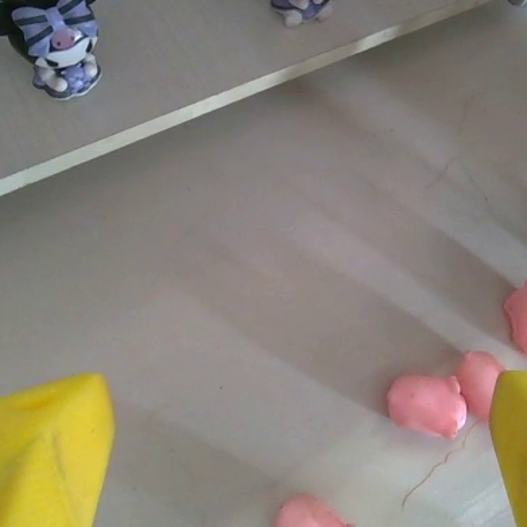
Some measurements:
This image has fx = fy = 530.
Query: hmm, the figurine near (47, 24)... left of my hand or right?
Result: left
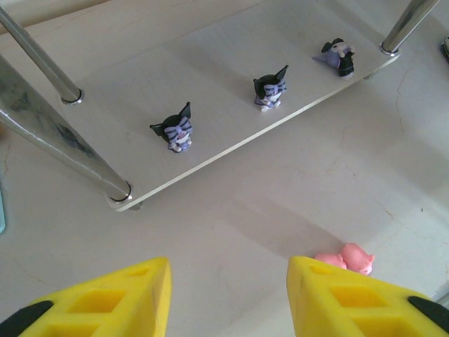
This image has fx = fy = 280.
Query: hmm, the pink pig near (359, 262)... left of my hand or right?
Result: right
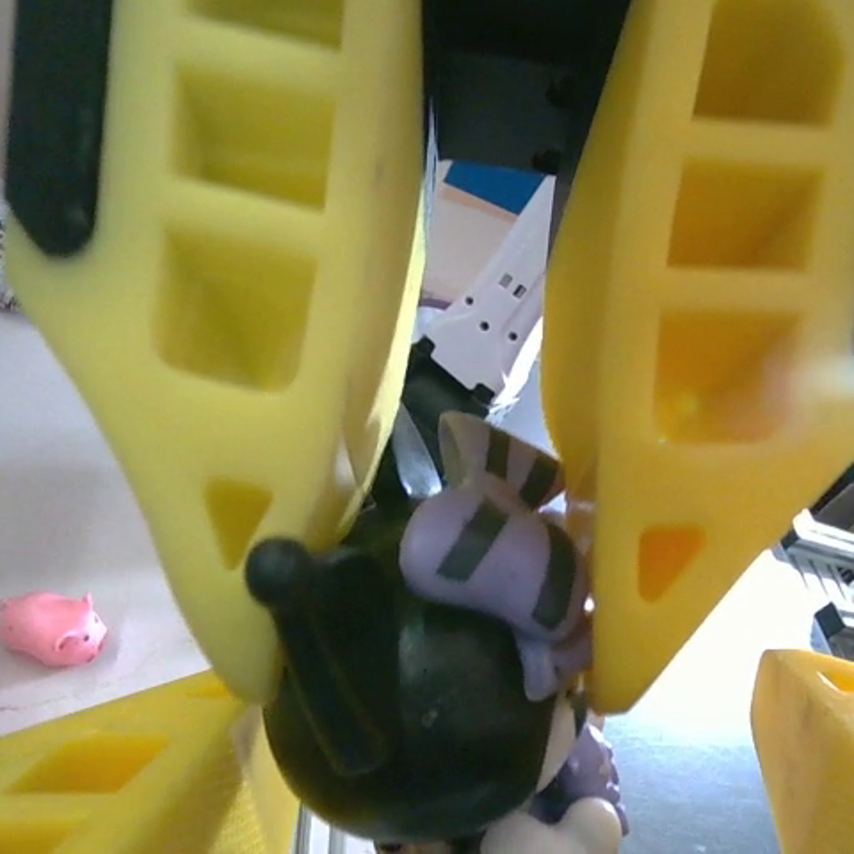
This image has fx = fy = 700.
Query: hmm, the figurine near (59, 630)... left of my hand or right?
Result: left
